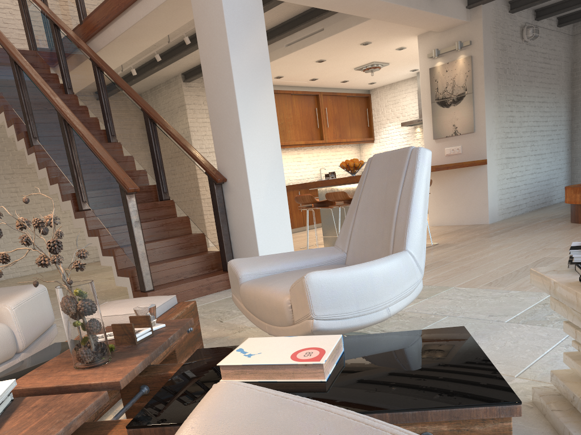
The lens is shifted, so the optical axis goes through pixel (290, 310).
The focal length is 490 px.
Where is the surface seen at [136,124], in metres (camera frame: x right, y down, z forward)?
(-1.72, -2.07, 5.53)

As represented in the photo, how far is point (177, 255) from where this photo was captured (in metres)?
4.99

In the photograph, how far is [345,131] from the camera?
428 inches

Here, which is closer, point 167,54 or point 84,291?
point 84,291

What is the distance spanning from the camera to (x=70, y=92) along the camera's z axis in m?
6.56

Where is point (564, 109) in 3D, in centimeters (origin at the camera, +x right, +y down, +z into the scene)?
(483, -354, 873)

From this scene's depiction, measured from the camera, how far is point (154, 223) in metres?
5.05

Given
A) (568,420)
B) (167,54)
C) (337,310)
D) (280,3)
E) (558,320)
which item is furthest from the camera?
(167,54)

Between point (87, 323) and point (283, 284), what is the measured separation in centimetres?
102

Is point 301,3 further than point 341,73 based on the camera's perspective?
No

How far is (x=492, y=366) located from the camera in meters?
1.32

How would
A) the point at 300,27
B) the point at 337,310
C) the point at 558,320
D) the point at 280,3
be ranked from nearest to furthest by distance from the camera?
the point at 337,310, the point at 558,320, the point at 280,3, the point at 300,27

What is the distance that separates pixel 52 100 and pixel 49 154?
2.27 feet

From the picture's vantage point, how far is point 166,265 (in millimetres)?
4636

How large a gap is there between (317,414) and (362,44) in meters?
7.81

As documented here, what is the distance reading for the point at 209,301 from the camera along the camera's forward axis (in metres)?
4.39

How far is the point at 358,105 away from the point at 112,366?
10.9 meters

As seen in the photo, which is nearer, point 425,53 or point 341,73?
point 425,53

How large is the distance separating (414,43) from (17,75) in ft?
18.7

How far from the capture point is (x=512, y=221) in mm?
7199

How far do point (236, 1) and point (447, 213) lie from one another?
4656 millimetres

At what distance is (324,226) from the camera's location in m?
6.77

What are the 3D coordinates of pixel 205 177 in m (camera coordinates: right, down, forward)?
(-0.83, -1.29, 4.82)
